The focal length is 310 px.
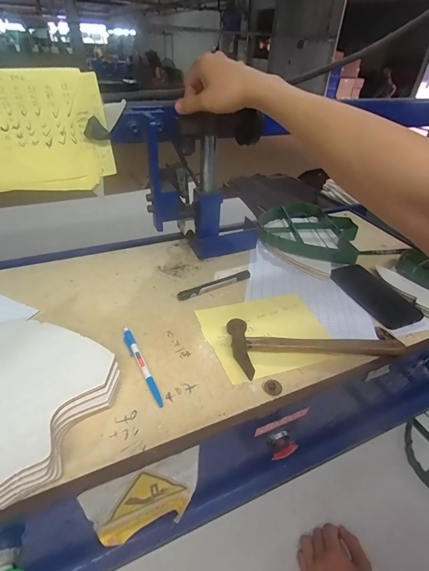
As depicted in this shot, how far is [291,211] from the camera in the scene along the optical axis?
2.826ft

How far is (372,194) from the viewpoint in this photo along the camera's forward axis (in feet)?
1.048

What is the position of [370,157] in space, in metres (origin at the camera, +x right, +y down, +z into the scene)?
(0.156, -0.129, 0.314)

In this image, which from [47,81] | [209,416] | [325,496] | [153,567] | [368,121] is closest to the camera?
[368,121]

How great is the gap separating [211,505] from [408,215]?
46.1 centimetres

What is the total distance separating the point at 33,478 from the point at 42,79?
48.3 cm

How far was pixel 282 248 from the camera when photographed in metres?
0.646

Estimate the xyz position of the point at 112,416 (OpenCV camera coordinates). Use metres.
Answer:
(-0.119, 0.153, 0.368)

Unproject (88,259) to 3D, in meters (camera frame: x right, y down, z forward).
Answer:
(-0.243, -0.050, 0.605)

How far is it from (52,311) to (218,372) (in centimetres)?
28.3

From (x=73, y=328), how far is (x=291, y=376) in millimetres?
325

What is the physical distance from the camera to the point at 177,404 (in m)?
0.385

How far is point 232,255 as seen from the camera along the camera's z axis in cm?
65.1

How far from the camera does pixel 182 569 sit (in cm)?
49.9

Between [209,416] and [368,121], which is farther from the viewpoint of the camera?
[209,416]

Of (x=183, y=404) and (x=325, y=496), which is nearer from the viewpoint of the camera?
(x=183, y=404)

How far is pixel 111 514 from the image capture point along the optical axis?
1.193 feet

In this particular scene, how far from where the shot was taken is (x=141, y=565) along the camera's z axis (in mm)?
489

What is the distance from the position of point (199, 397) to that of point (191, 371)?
0.041 meters

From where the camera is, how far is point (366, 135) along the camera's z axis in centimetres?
31.7

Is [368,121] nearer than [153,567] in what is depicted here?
Yes

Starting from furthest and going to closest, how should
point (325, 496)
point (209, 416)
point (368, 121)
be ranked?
point (325, 496), point (209, 416), point (368, 121)

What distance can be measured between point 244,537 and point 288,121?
65.9 cm
